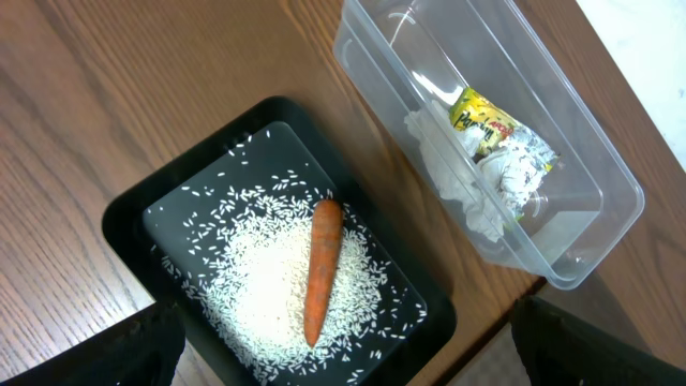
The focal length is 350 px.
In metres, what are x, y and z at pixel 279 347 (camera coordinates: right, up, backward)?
(-0.060, -0.139, -0.313)

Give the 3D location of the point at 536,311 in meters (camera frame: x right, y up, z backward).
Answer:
(0.047, -0.029, -0.084)

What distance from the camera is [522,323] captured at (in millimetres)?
91

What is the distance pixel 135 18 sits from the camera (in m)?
0.318

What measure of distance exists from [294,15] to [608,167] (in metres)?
0.338

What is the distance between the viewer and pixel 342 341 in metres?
0.327

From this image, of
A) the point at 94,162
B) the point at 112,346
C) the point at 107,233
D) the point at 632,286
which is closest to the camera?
the point at 112,346

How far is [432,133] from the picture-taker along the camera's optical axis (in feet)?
0.956

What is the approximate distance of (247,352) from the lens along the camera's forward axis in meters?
0.307

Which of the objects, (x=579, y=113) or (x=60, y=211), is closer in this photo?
(x=60, y=211)

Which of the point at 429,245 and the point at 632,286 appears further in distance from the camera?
the point at 632,286

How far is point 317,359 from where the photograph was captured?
0.320 m

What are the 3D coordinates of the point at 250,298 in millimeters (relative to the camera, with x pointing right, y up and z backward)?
(-85, -94, -312)

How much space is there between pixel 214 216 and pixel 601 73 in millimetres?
507

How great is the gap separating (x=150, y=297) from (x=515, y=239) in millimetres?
312

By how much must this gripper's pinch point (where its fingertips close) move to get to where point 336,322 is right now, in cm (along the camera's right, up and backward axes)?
(-0.8, -8.7, -23.2)

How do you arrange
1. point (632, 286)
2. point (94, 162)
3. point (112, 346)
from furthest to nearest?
point (632, 286), point (94, 162), point (112, 346)

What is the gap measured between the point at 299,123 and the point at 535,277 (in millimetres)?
310

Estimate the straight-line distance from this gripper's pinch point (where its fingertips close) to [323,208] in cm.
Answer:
22.0

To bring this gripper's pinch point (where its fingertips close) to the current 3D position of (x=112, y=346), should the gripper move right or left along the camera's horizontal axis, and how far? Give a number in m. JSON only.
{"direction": "left", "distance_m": 0.046}

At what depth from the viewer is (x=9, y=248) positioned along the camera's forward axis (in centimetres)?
27.7

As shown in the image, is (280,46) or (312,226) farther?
(280,46)

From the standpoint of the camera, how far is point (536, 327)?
0.083 metres

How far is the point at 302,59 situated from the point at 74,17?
0.204 meters

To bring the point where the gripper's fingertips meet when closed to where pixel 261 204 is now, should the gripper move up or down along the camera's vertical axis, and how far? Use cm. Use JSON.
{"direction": "up", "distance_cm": 2.4}

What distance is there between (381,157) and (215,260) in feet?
0.615

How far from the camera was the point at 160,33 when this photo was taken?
0.321 metres
